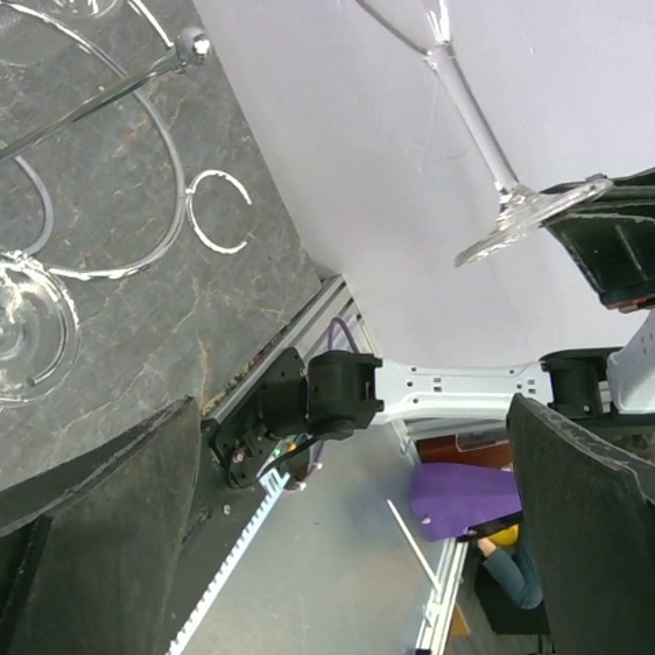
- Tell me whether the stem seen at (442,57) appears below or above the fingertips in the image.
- Above.
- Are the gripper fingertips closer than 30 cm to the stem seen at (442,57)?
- Yes.
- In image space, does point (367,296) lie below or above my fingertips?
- Above.
